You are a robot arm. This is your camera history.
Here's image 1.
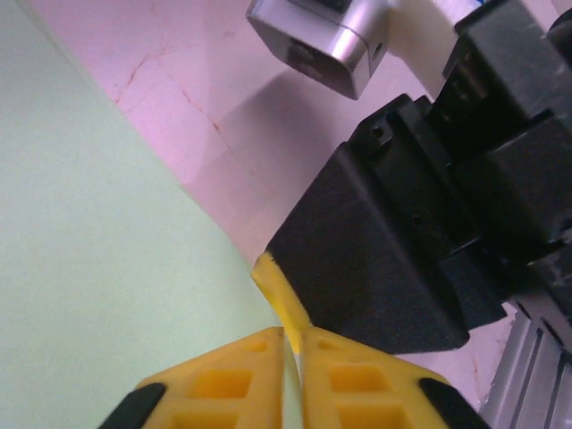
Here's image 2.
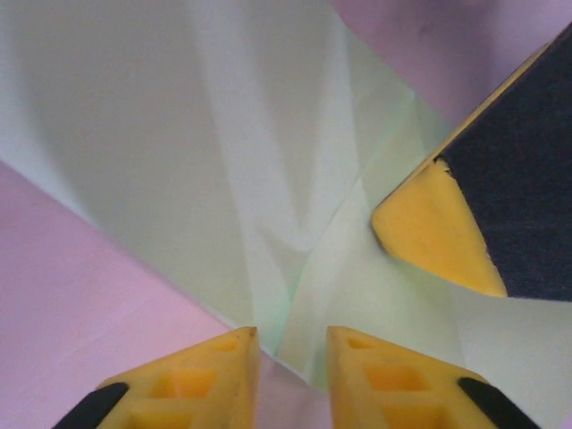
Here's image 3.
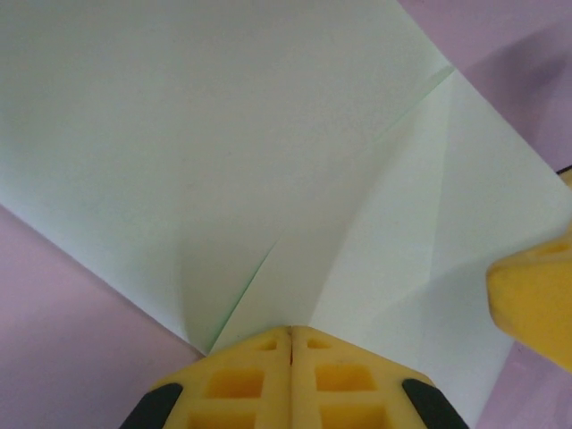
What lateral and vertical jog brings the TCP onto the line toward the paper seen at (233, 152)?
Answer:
I'd say 14 mm to the left and 50 mm up.
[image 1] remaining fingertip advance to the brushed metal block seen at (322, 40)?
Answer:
Something like 48 mm.
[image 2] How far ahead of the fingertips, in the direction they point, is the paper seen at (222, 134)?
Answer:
34 mm ahead.
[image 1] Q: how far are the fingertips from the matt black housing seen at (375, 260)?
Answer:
Looks like 32 mm.
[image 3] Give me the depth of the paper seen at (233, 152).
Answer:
80 mm from the camera.
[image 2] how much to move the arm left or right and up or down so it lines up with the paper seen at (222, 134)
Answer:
21 mm to the left and 48 mm up to line up with the paper seen at (222, 134).
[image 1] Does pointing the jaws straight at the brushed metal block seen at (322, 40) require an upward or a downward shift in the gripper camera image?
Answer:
It's up.
